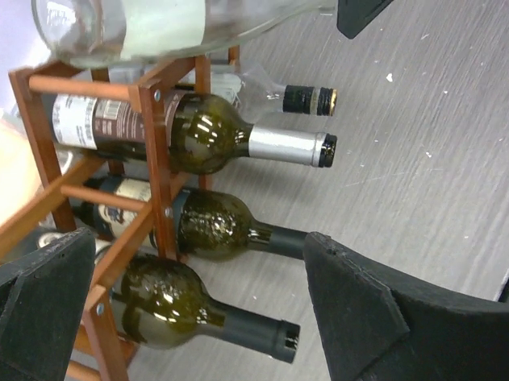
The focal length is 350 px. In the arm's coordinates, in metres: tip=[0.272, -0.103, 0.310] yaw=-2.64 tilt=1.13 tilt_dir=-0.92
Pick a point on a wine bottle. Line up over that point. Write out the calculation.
Wine bottle: at (219, 231)
Spot straight below the gripper: (277, 263)
Error right in the image ≈ -0.042 m
Error up in the image ≈ 0.028 m
Image right, in the arm's axes = (cos(yaw), sin(yaw)) = (cos(-2.64), sin(-2.64)) = (-0.877, -0.481)
Image up, in the arm's axes = (-sin(yaw), cos(yaw)) = (0.481, -0.877)
Move = error right * image right + error up * image up = -0.042 * (-0.877, -0.481) + 0.028 * (0.481, -0.877) = (0.050, -0.004) m
Target = tip + move = (0.272, -0.103) + (0.050, -0.004) = (0.322, -0.107) m
Distance to move = sqrt(0.050^2 + (-0.004)^2) = 0.050 m
Already lined up (within 0.02 m)? 0.050 >= 0.02, so no
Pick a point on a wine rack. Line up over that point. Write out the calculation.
Wine rack: at (46, 78)
Spot straight below the gripper: (277, 263)
Error right in the image ≈ -0.149 m
Error up in the image ≈ 0.140 m
Image right, in the arm's axes = (cos(yaw), sin(yaw)) = (cos(-2.64), sin(-2.64)) = (-0.877, -0.481)
Image up, in the arm's axes = (-sin(yaw), cos(yaw)) = (0.481, -0.877)
Move = error right * image right + error up * image up = -0.149 * (-0.877, -0.481) + 0.140 * (0.481, -0.877) = (0.198, -0.051) m
Target = tip + move = (0.272, -0.103) + (0.198, -0.051) = (0.470, -0.154) m
Distance to move = sqrt(0.198^2 + (-0.051)^2) = 0.204 m
Already lined up (within 0.02 m)? 0.204 >= 0.02, so no
